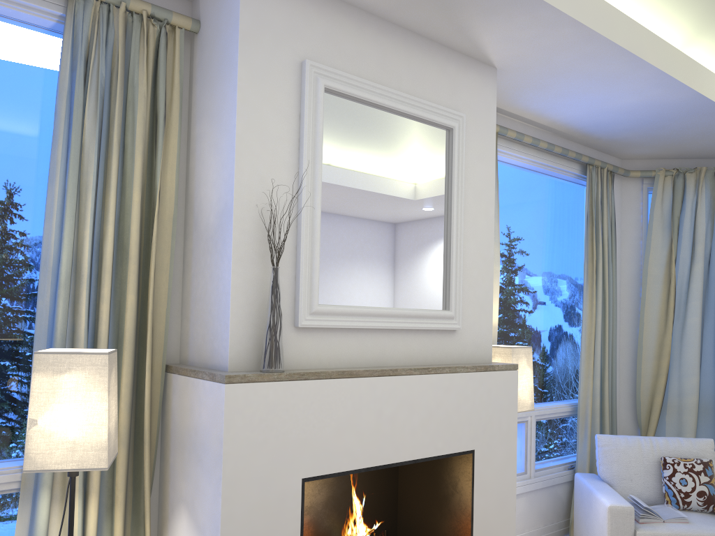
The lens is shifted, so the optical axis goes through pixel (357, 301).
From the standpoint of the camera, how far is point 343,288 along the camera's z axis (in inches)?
89.9

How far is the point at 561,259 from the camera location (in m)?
4.01

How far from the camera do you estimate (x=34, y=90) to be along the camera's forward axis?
207 centimetres

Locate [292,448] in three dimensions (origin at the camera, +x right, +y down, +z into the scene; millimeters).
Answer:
(-214, 483, 2026)

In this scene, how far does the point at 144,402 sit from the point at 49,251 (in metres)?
0.58

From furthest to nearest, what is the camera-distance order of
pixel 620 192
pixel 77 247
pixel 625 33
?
pixel 620 192
pixel 625 33
pixel 77 247

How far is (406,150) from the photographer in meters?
2.49

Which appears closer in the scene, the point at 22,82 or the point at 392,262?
the point at 22,82

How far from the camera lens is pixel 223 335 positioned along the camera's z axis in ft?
6.65

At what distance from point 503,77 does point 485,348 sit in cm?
131

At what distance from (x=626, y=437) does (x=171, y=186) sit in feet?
9.13

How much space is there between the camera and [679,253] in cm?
423

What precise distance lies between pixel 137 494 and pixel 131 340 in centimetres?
55

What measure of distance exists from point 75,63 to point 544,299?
2.92 m

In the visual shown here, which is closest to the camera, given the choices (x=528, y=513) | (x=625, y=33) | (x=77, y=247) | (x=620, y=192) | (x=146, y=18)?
(x=77, y=247)

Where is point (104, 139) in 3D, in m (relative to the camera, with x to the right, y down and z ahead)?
(-0.86, -0.55, 2.09)

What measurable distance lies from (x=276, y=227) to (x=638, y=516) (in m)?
2.33

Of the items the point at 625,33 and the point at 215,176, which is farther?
the point at 625,33

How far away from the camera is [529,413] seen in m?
3.66

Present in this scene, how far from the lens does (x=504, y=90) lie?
10.3ft

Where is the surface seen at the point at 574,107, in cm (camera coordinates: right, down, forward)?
(118, -105, 336)

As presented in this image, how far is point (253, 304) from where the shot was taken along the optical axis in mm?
2057
